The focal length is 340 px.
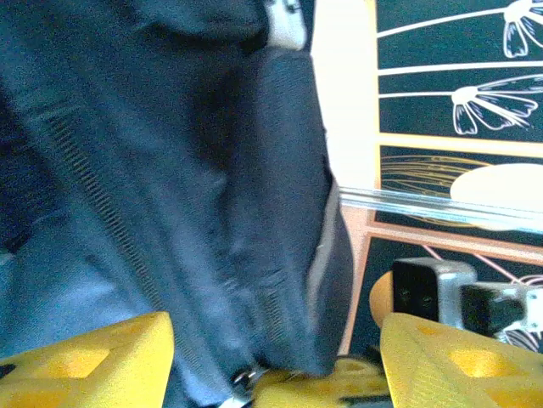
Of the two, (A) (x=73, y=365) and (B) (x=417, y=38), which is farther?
(B) (x=417, y=38)

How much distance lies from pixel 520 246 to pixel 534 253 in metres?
0.03

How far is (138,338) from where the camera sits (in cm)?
7.3

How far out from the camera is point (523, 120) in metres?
0.55

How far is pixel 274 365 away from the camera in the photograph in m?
0.15

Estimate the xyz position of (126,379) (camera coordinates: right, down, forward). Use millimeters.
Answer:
(-28, 34, 65)

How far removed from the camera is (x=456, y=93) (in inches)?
21.30

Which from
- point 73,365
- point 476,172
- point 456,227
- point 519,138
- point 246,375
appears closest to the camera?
point 73,365

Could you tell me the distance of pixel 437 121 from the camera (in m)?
0.61

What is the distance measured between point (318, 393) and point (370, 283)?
75.0 cm

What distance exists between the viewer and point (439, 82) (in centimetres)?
53.1

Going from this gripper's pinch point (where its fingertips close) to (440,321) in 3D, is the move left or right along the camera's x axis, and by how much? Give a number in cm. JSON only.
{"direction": "right", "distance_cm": 8.5}

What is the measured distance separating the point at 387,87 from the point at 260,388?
0.54 metres

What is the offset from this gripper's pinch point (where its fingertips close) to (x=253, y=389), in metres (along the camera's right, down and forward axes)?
(-0.010, 0.055, 0.068)

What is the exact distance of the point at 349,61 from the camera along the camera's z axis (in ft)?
1.78

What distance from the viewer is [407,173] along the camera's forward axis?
2.616 ft

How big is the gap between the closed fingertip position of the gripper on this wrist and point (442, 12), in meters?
0.49

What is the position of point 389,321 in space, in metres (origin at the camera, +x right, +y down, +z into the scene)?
(0.032, 0.031, 0.089)

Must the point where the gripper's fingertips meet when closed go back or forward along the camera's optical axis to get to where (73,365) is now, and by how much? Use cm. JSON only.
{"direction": "back", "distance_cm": 2.2}

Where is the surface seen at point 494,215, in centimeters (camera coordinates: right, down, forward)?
(54.6, 2.3, 81.0)

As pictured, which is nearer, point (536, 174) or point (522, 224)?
point (536, 174)

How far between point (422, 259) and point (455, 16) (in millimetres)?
390

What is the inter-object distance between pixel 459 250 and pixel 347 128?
428mm

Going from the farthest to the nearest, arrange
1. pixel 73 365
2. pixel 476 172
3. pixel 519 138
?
pixel 476 172 → pixel 519 138 → pixel 73 365

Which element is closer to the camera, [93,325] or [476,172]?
[93,325]

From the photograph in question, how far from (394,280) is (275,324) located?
3.60 inches

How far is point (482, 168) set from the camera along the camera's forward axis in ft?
2.28
